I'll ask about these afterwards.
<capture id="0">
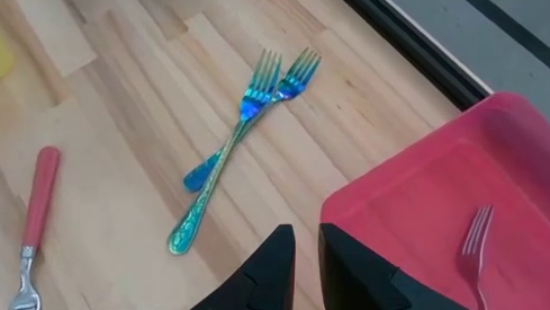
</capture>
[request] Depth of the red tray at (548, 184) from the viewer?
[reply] About 0.291 m
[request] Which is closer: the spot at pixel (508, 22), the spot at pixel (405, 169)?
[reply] The spot at pixel (405, 169)
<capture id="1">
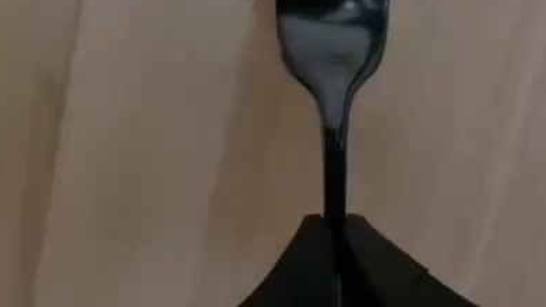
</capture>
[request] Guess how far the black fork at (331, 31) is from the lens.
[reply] About 0.101 m
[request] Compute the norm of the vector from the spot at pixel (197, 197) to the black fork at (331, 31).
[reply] About 0.068 m
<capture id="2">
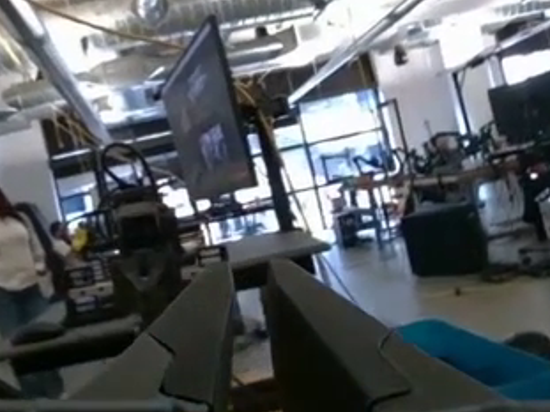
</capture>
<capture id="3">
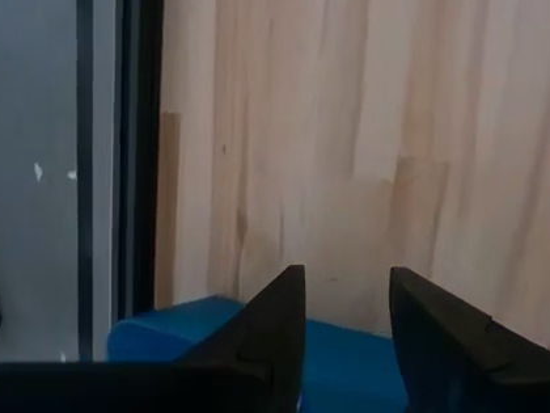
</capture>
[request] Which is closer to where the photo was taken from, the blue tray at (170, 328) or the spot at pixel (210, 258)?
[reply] The blue tray at (170, 328)
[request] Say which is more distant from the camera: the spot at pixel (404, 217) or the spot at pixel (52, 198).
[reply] The spot at pixel (52, 198)
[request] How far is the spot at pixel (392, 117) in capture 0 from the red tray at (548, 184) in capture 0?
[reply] About 0.137 m
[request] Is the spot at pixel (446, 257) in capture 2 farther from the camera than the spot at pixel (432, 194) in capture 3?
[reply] Yes
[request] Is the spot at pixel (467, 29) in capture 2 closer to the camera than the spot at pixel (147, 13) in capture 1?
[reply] No
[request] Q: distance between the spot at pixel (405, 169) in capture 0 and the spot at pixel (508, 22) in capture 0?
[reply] About 1.464 m
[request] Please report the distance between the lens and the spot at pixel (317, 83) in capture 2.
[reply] About 5.723 m
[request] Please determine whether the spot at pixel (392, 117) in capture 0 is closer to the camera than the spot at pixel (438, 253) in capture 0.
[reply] No
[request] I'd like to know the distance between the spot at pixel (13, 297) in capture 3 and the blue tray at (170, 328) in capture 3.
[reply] About 1.855 m
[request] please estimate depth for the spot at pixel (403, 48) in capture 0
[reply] About 0.376 m
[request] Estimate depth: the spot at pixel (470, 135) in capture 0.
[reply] About 0.329 m
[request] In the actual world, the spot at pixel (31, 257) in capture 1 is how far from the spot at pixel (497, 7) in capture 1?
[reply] About 0.166 m
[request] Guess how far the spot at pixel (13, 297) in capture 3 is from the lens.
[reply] About 1.767 m
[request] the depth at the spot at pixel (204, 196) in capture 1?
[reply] About 0.141 m
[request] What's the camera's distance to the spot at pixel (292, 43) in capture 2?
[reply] About 5.487 m
